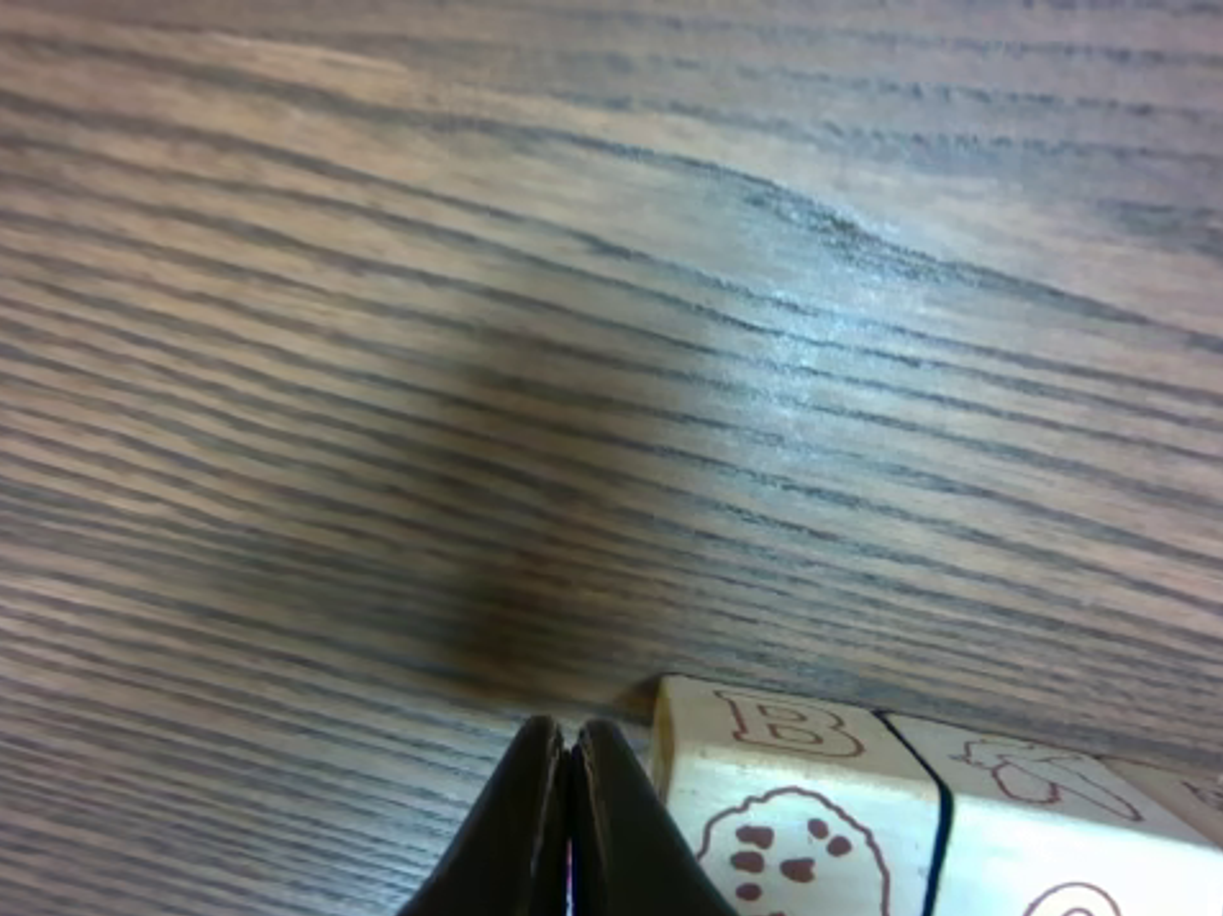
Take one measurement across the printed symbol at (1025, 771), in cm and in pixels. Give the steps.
Real size ≈ 1.9 cm
Edges: (955, 756), (1110, 791)
Size in pixels = √((1110 − 955)² + (791 − 756)²) = 159 px
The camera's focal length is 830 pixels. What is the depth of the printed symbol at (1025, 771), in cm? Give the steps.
Depth = focal length × real size ÷ size in pixels = 830 × 1.9 ÷ 159 = 9.9 cm
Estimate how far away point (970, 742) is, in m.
0.111
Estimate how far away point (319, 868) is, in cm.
12.6
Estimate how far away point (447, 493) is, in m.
0.123
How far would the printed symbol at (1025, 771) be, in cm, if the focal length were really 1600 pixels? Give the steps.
Depth = focal length × real size ÷ size in pixels = 1600 × 1.9 ÷ 159 = 19.1 cm
